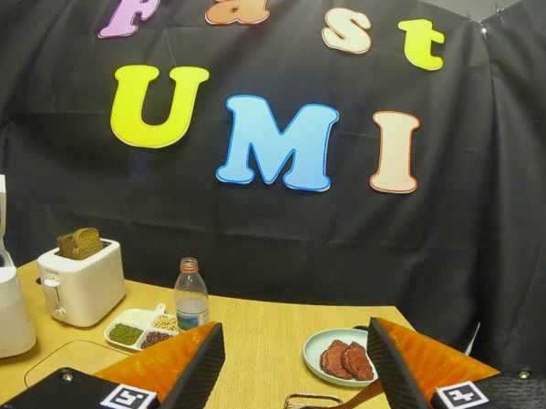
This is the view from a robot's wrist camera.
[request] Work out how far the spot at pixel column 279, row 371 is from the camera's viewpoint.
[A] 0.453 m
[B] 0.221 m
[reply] [A]
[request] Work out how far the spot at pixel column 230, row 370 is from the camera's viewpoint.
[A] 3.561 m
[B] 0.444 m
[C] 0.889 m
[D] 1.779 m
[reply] [B]
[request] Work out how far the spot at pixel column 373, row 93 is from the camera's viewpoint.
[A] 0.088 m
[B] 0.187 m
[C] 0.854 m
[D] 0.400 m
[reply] [C]
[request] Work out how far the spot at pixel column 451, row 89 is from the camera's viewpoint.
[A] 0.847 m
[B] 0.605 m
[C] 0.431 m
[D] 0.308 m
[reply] [A]
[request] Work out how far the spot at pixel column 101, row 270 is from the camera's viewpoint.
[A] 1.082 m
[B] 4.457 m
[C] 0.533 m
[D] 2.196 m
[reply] [C]
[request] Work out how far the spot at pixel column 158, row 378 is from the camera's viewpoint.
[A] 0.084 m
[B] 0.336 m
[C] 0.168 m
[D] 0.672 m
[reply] [A]
